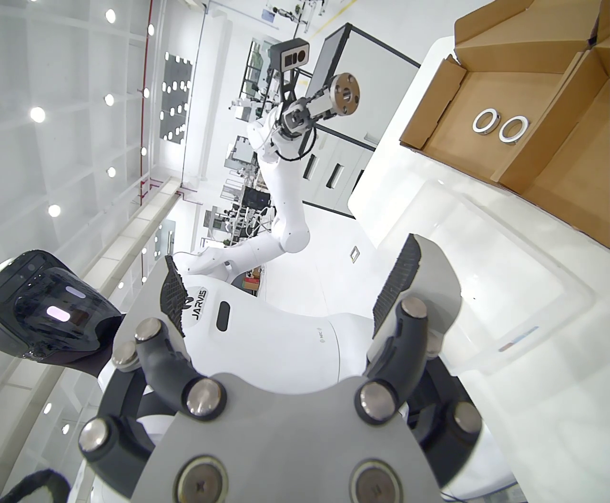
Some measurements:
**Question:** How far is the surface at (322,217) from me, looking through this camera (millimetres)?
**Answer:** 3271 mm

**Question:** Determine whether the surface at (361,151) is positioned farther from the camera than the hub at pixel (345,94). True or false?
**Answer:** true

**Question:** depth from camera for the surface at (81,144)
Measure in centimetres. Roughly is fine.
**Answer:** 370 cm

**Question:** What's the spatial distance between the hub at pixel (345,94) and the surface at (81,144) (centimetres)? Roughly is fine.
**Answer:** 516 cm

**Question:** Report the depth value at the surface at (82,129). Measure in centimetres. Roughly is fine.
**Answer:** 364 cm

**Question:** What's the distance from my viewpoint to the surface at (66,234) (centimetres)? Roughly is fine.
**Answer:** 390 cm

